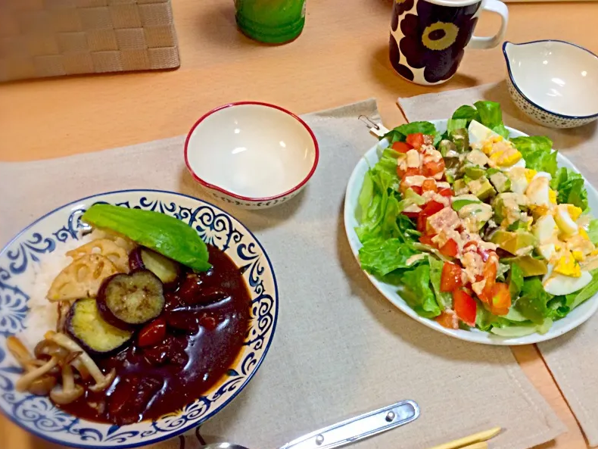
the small white bowl with red rim seen at (250,153) grip opening (metres) = 0.120
the small white bowl with red rim seen at (250,153) distance to camera (metres) = 0.632
the blue and white patterned bowl seen at (558,82) to the small white bowl with red rim seen at (250,153) dist (metres) = 0.344
the shimeji mushroom seen at (83,361) longest dimension (metres) = 0.054
